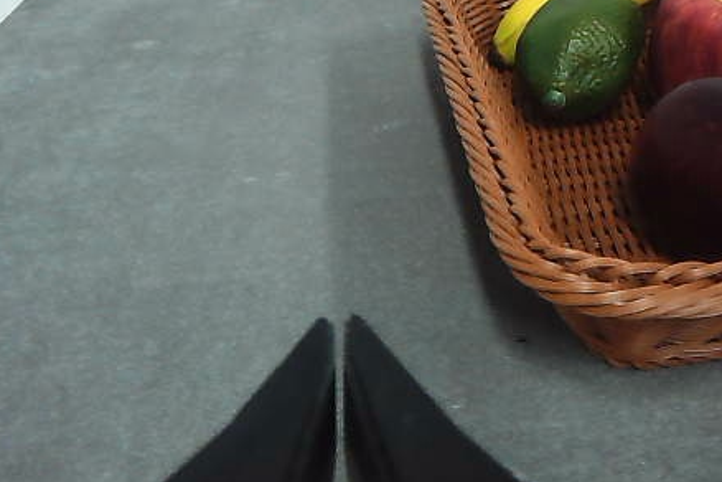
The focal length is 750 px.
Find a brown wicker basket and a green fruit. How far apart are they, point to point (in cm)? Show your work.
Brown wicker basket: pixel (549, 182), depth ≈ 33.1 cm
Green fruit: pixel (579, 50), depth ≈ 33.8 cm
Gap across the image ≈ 6.1 cm
Depth gap = 33.8 − 33.1 = 0.7 cm
Total distance = √(gap across the image² + depth gap²) = √(6.1² + 0.7²) = 6.1 cm
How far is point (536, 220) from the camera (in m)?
0.24
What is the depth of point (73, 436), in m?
0.26
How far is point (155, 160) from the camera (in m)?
0.40
